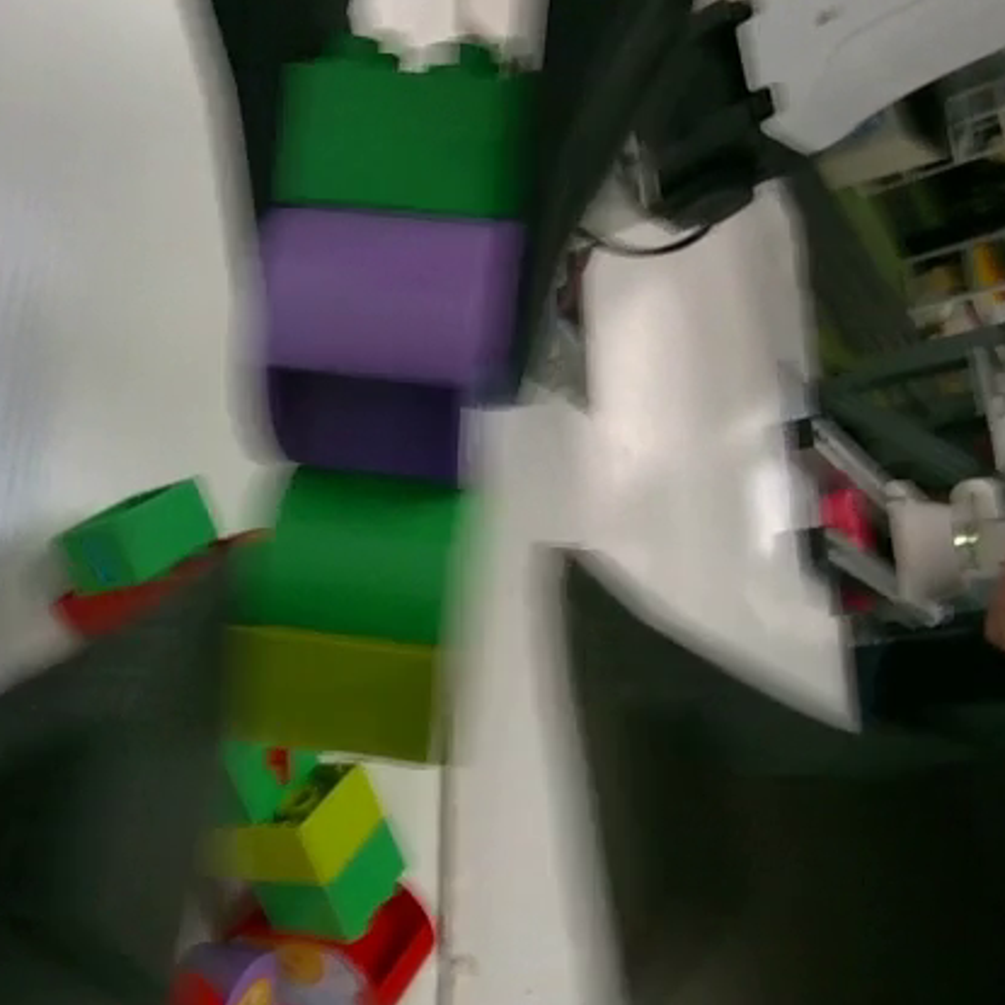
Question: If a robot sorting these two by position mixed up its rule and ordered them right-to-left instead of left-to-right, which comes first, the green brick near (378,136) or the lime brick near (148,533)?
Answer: the green brick

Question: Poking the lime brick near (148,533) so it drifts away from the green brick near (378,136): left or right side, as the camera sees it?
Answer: right

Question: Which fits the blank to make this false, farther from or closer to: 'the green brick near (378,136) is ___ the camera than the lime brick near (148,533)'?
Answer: farther from

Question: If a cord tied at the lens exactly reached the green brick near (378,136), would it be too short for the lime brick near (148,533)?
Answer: yes

